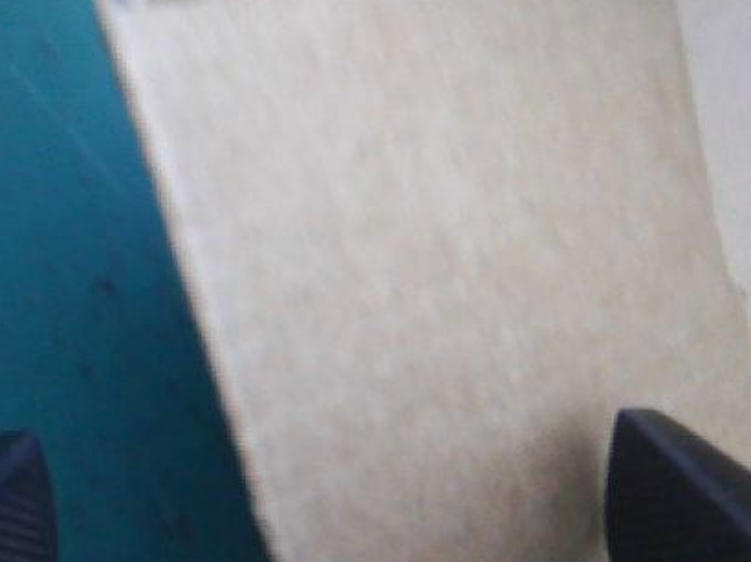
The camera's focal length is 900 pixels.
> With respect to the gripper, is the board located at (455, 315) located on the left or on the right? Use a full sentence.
To grasp the board located at (455, 315), the jaws have to slide right.
